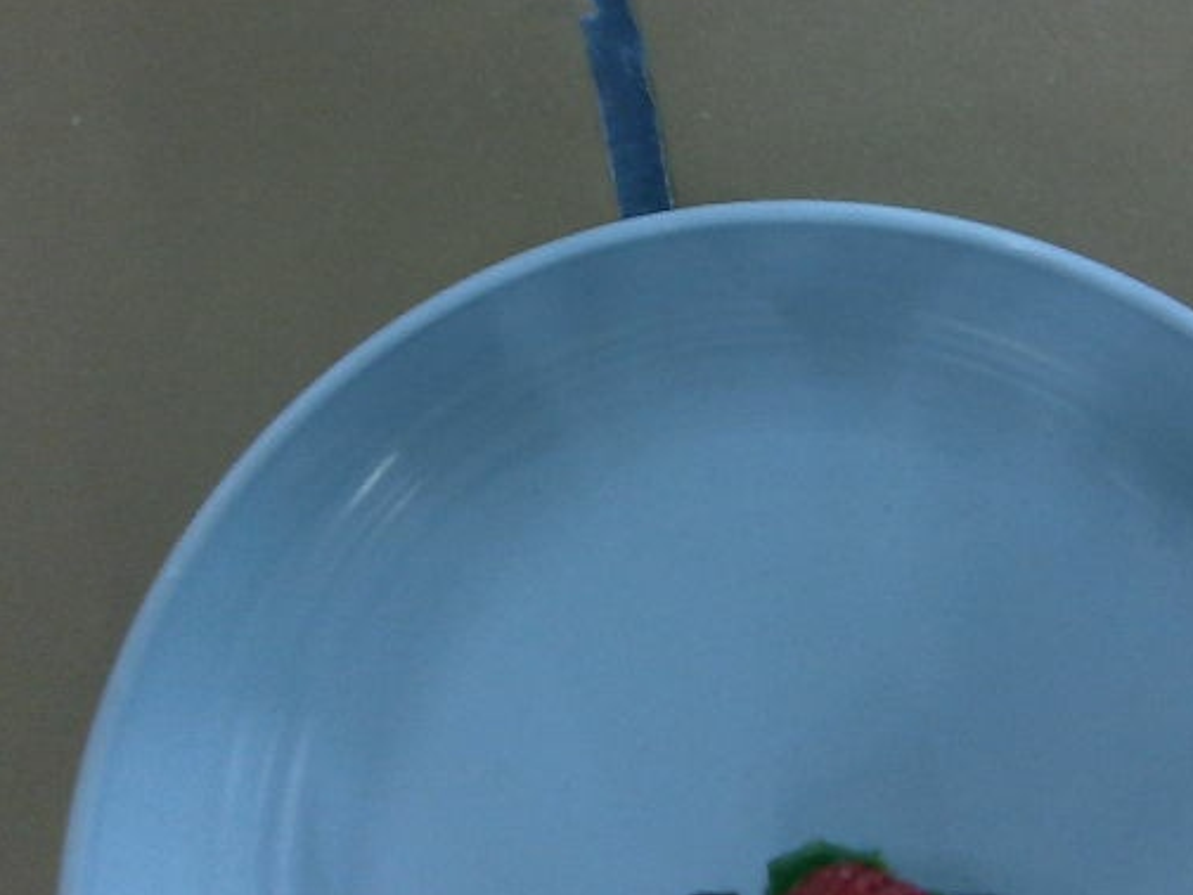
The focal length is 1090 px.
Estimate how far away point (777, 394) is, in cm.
16.9
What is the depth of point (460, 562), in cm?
17.1
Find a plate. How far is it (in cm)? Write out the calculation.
Position in the image: (727, 536)
Edges: (783, 204), (783, 848)
Size in the image = 848 - 204 = 644 px
Real size: about 9.5 cm
Depth = focal length * real size / size in the image = 1090 * 9.5 / 644 = 16.1 cm
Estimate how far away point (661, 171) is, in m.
0.182
